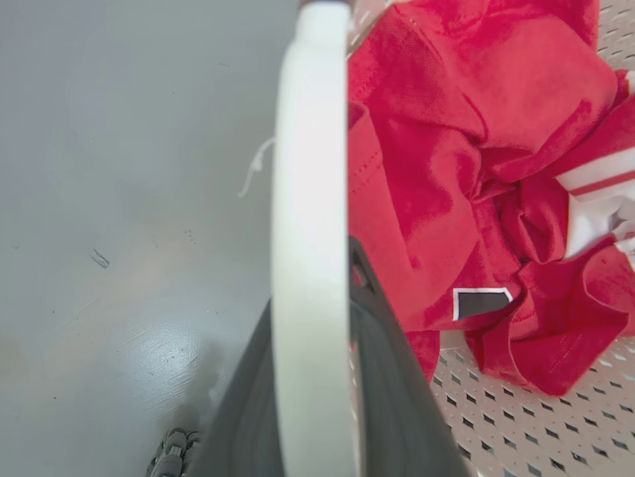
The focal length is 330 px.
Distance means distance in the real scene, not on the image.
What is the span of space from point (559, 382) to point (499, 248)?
75 millimetres

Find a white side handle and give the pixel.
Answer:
(310, 132)

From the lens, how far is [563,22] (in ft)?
0.410

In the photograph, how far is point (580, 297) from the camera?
0.521 feet

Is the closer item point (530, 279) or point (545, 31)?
point (545, 31)

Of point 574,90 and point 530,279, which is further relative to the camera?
point 530,279

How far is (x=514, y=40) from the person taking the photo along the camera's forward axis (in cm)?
11.6

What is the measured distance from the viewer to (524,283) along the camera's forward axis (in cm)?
16.7

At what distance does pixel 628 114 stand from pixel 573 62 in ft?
0.095

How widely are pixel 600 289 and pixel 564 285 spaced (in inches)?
0.61

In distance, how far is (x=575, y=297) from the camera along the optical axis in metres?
0.161

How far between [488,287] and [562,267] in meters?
0.043

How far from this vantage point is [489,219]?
0.171 metres

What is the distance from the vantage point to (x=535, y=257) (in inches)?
6.44

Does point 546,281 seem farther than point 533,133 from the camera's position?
Yes

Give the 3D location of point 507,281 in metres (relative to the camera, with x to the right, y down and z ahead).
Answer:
(0.099, 0.022, 0.168)

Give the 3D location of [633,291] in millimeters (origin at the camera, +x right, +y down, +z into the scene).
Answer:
(159, 27, 157)

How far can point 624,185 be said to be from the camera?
4.84 inches
